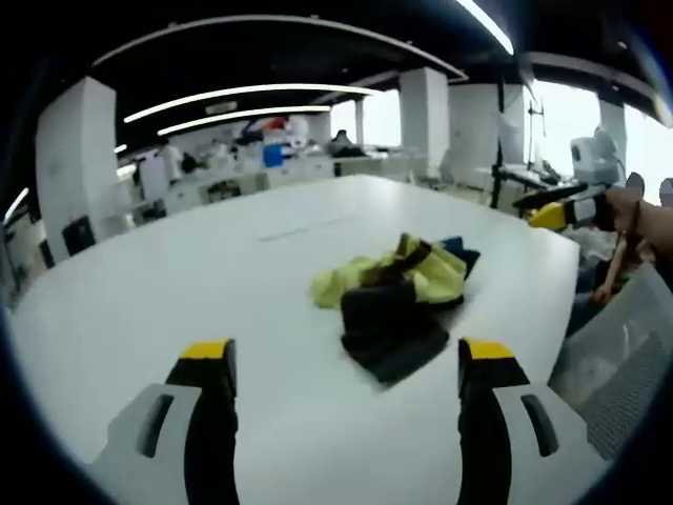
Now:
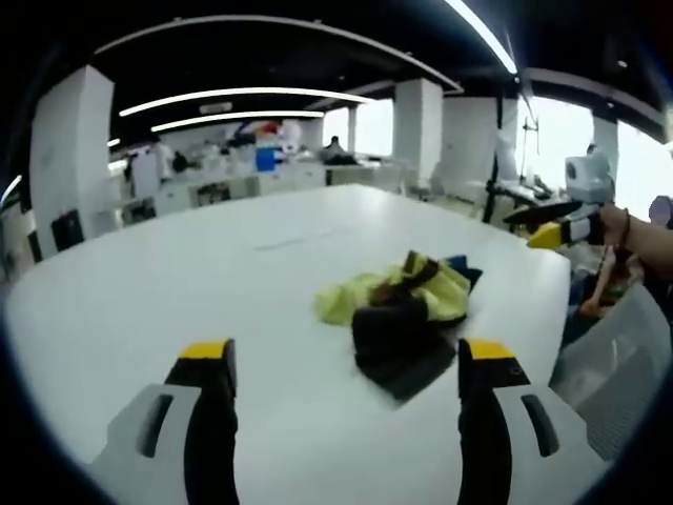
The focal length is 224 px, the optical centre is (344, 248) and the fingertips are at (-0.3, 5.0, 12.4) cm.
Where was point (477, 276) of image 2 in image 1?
[475, 258]
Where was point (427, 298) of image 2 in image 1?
[416, 279]
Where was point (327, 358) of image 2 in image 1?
[320, 343]
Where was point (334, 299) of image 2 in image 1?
[328, 282]
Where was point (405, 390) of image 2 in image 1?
[392, 373]
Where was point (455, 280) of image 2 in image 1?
[450, 262]
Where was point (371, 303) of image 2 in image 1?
[363, 285]
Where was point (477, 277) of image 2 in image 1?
[475, 259]
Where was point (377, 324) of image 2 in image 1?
[367, 305]
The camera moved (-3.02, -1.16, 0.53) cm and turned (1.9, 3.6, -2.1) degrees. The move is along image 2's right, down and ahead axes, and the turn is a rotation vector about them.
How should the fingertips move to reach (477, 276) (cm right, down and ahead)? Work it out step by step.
In image 1: (475, 258)
Lens distortion: too large to triangulate
Depth by eye ≈ 29.7 cm
Right of the camera ≈ 20.3 cm
Down from the camera ≈ 4.3 cm
From the fingertips = (right, down, depth) - fingertips = (20.3, 4.3, 29.7) - (-0.3, 5.0, 12.4) = (20.6, -0.7, 17.3) cm
Between the fingers? no
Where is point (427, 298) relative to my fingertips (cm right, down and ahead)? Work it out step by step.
In image 1: (416, 279)
Lens distortion: too large to triangulate
Depth by eye ≈ 23.3 cm
Right of the camera ≈ 9.2 cm
Down from the camera ≈ 5.6 cm
From the fingertips = (right, down, depth) - fingertips = (9.2, 5.6, 23.3) - (-0.3, 5.0, 12.4) = (9.5, 0.6, 10.9) cm
Between the fingers? no
